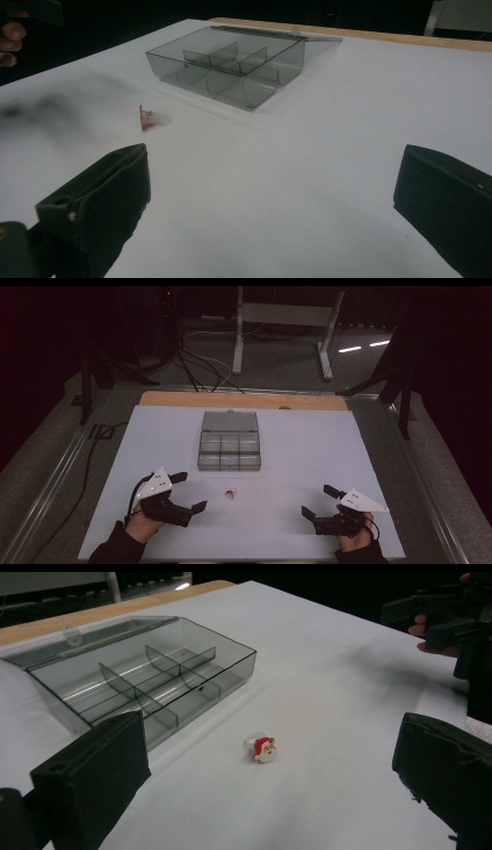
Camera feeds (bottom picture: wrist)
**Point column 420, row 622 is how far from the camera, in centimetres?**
33.8

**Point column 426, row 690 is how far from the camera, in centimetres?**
35.1

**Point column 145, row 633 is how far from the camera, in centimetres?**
29.8

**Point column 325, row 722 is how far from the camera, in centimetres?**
27.9

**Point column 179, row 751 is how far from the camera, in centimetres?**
22.7

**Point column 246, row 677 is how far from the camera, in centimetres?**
30.5

